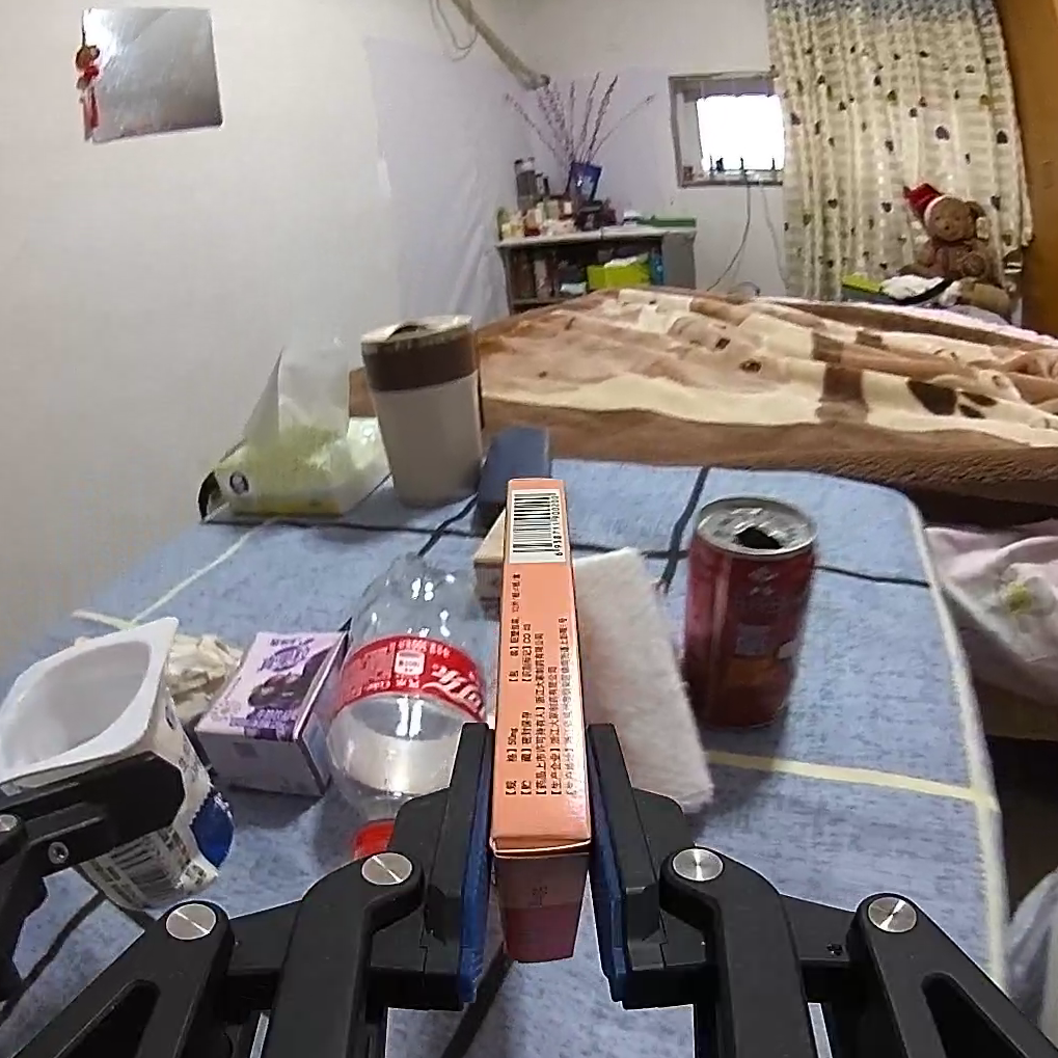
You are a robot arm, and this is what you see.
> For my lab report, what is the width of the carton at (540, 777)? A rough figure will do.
~15 millimetres
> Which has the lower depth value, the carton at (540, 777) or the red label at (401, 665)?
the carton
